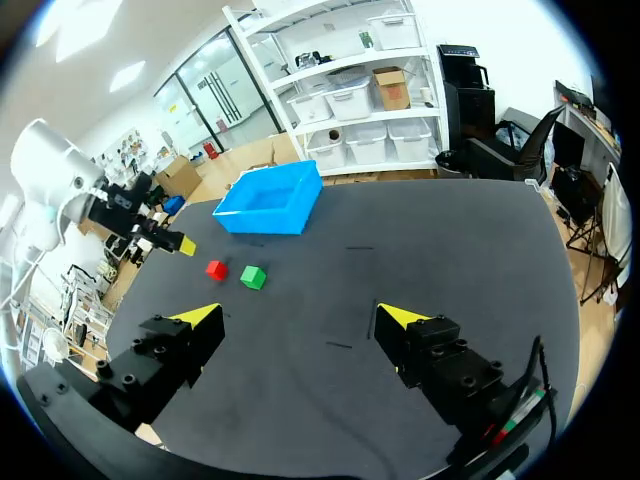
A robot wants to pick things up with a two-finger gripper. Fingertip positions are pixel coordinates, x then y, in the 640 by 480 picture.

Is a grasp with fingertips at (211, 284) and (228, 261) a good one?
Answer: Yes

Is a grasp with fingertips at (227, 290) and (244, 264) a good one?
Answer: No

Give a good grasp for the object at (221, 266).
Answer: [[210, 282], [227, 262]]

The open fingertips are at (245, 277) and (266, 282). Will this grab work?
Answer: Yes

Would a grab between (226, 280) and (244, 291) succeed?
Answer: No

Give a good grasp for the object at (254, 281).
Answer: [[246, 296], [264, 264]]

